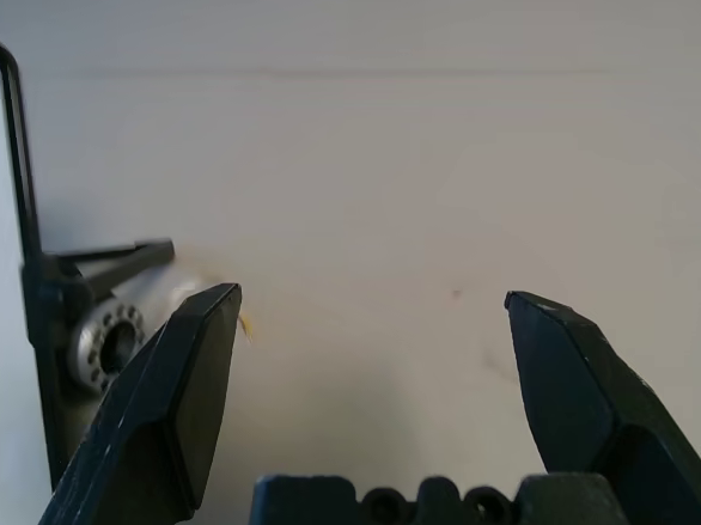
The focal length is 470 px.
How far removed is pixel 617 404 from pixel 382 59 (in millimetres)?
318

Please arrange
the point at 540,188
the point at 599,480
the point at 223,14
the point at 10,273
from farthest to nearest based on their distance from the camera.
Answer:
1. the point at 223,14
2. the point at 540,188
3. the point at 10,273
4. the point at 599,480

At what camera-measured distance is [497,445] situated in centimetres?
17.9

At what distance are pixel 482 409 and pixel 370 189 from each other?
13.5cm

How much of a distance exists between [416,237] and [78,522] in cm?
20.4

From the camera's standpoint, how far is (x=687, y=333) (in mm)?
202

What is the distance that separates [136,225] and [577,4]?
1.192ft

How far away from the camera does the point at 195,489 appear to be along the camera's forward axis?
85 mm

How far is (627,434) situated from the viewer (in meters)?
0.07

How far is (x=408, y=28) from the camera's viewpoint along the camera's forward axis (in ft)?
1.20

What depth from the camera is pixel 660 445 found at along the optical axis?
0.233 feet

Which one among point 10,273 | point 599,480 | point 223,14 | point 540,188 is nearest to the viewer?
point 599,480

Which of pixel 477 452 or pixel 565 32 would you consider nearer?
pixel 477 452

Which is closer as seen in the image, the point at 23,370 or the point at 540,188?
the point at 23,370

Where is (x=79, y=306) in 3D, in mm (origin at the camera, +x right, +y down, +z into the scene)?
(-96, 16, 164)

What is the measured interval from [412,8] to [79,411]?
1.191ft

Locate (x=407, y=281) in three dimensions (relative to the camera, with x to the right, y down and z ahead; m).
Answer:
(0.027, 0.009, 0.228)

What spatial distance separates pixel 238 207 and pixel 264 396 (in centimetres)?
10.9

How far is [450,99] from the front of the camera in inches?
12.34

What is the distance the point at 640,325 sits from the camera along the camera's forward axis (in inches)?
8.11

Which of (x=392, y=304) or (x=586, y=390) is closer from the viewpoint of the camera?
(x=586, y=390)

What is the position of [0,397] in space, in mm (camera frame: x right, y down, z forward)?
(-132, 51, 173)

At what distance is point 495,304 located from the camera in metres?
0.22
